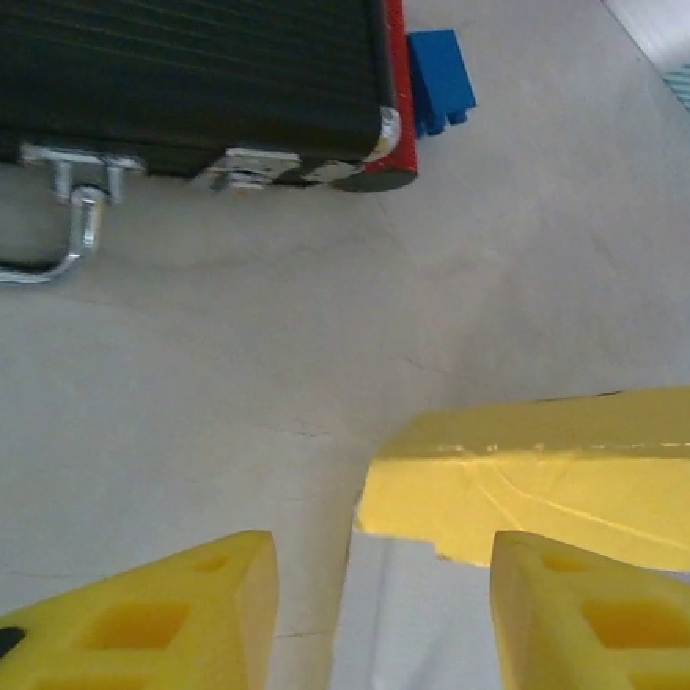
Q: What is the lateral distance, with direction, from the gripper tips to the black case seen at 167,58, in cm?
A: left 6.0
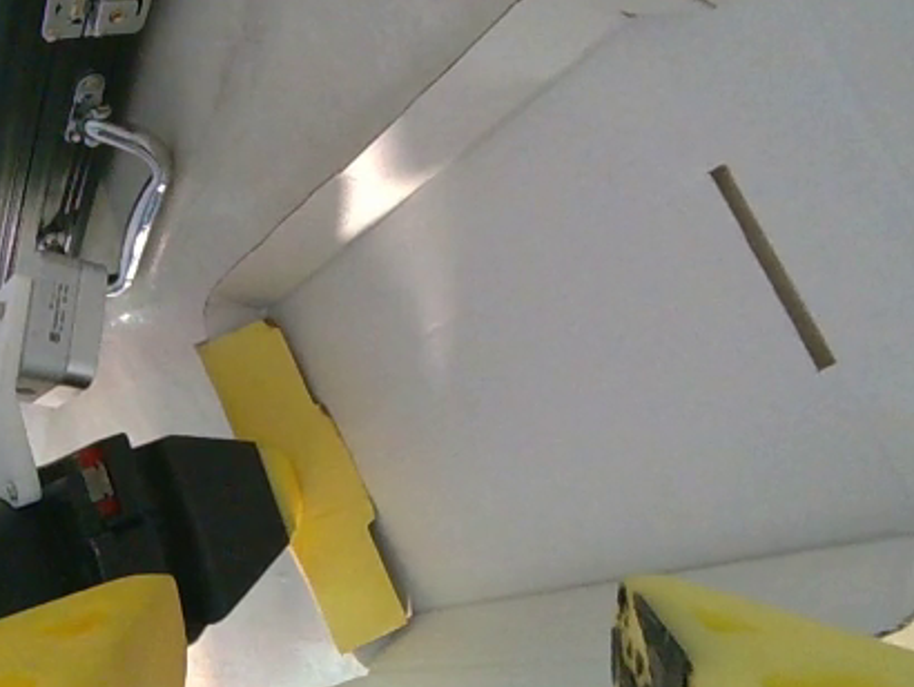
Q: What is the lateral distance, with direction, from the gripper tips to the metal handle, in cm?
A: left 11.7
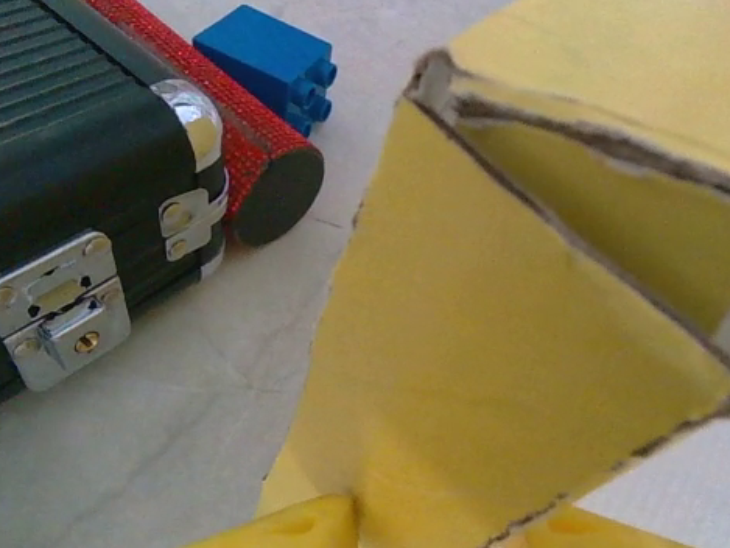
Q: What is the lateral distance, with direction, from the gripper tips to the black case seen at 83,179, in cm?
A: left 7.1
